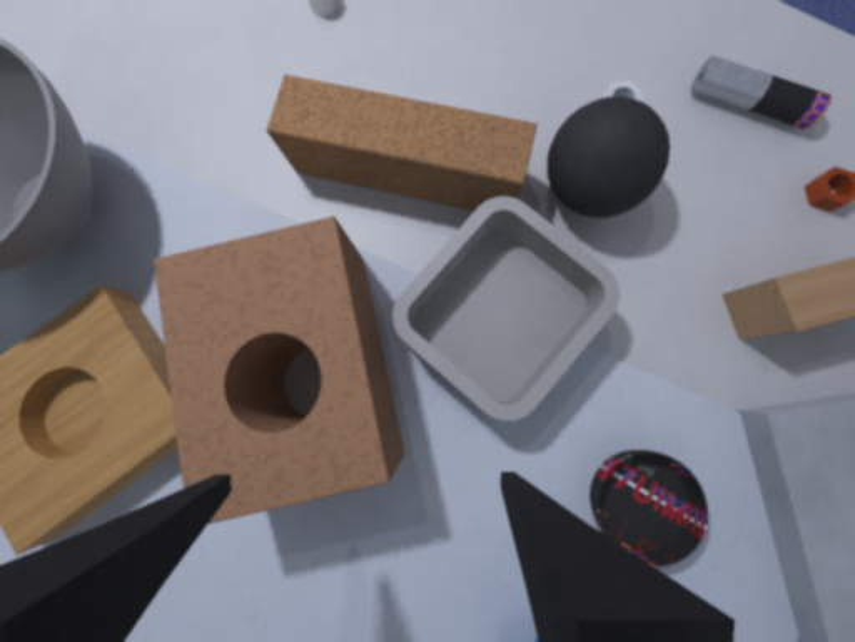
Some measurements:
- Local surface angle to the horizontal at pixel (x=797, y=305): 1 degree
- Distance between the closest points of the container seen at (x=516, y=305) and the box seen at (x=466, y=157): 0.4 centimetres
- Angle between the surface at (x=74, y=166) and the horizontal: 66 degrees
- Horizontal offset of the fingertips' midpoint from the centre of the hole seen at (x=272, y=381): 5.3 centimetres
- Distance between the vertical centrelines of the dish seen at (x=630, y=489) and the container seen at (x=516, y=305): 11.7 centimetres
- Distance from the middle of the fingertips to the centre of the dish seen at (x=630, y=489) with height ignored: 12.4 centimetres
